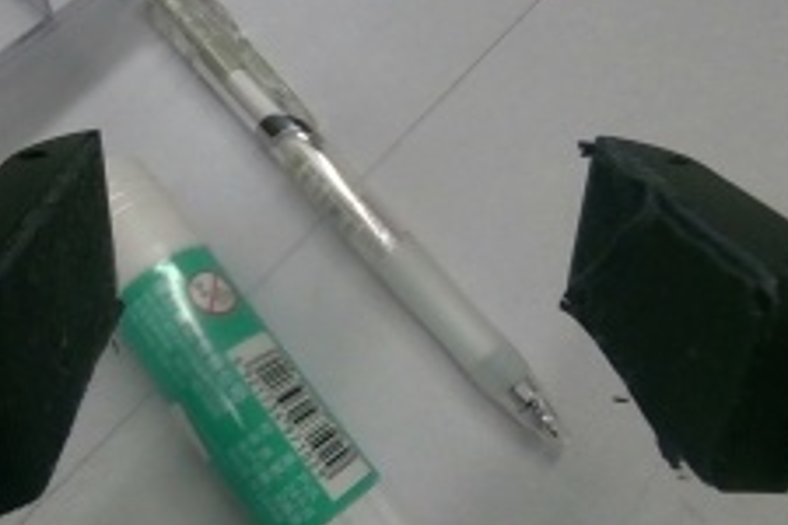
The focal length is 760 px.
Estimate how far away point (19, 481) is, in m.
0.085
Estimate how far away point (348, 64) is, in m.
0.197
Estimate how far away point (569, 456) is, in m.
0.163
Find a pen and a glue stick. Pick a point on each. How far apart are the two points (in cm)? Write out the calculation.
Pen: at (358, 215), depth ≈ 17.5 cm
Glue stick: at (253, 400), depth ≈ 13.7 cm
Offset across the image ≈ 4.2 cm
Depth offset = 17.5 − 13.7 = 3.8 cm
Distance = √(offset across the image² + depth offset²) = √(4.2² + 3.8²) = 5.7 cm
